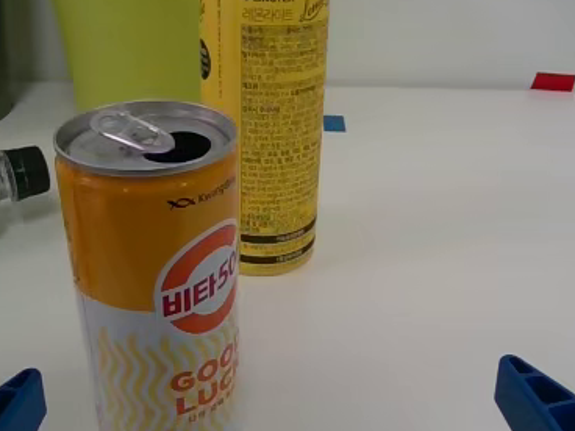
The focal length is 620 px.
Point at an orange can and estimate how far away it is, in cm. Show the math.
Location: (157, 297)
Opposite edges: (78, 299), (235, 299)
Span in pixels = 235 - 78 = 157 px
Real span ~ 4.7 cm
Distance from the camera = focal length * real span / span in pixels = 620 * 4.7 / 157 = 18.6 cm
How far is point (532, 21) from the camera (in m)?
0.605
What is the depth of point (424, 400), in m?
0.267
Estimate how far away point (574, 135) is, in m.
0.535
